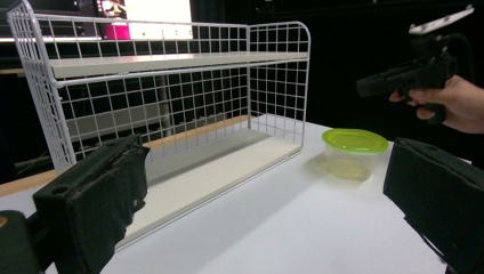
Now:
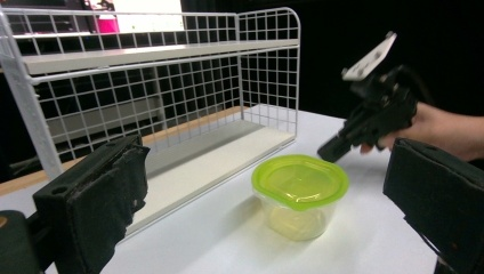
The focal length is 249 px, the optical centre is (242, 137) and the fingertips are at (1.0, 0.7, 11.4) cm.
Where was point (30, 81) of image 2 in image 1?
[55, 84]
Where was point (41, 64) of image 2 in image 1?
[66, 68]
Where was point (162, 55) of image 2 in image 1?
[176, 64]
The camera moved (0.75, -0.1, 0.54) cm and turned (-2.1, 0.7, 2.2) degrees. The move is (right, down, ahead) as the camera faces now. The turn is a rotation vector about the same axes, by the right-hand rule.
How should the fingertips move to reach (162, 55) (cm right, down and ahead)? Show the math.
In image 1: (176, 64)
Lens distortion: small
Corrected for the turn = (176, 64) rotated by (2.1, -0.7, -2.2) degrees = (169, 56)
Parallax in x = 169 - 162 = 7 px, too small to triangulate
Depth: about 26.6 cm
Right of the camera = (x - centre x) * depth / focal length = (162 - 242) * 26.6 / 249 = -8.5 cm
Down from the camera = (y - centre y) * depth / focal length = (55 - 137) * 26.6 / 249 = -8.8 cm
Offset = (right, down, depth) - fingertips = (-8.5, -8.8, 26.6) - (1.0, 0.7, 11.4) = (-9.5, -9.5, 15.2) cm
Between the fingers? no
